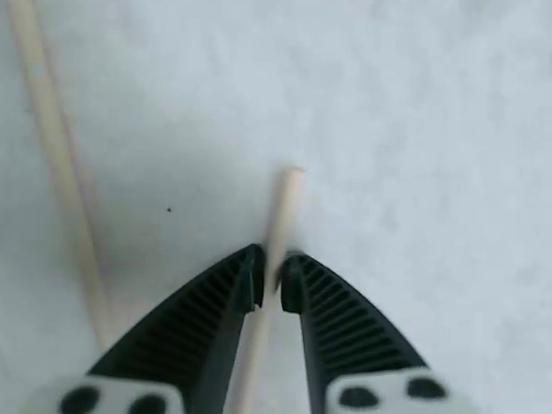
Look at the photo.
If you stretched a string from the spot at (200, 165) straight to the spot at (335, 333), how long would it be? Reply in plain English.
About 7.2 centimeters, straight-line.
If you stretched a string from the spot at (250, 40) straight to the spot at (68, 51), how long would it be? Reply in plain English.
About 5.5 centimeters, straight-line.
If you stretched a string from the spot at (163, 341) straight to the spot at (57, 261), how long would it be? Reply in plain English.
About 8.1 centimeters, straight-line.
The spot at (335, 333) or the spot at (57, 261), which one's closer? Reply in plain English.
The spot at (335, 333) sits closer.
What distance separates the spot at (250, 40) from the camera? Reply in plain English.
The depth is 12.2 centimeters.
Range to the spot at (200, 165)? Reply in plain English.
Close to 13.9 centimeters.
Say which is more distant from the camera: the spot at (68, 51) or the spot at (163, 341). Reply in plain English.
The spot at (68, 51) is more distant.
